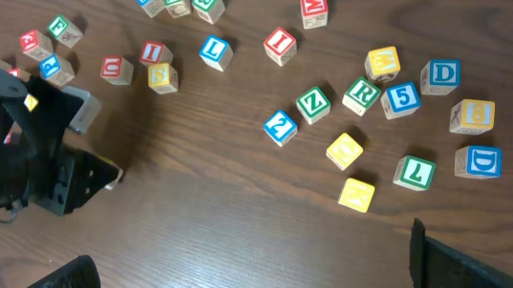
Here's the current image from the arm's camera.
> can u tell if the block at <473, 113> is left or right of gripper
right
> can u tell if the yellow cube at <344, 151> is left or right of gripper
right
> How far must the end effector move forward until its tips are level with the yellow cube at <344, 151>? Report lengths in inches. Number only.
9.9
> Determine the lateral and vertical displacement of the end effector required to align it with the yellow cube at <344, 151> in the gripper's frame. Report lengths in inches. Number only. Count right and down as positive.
(4.4, 2.6)
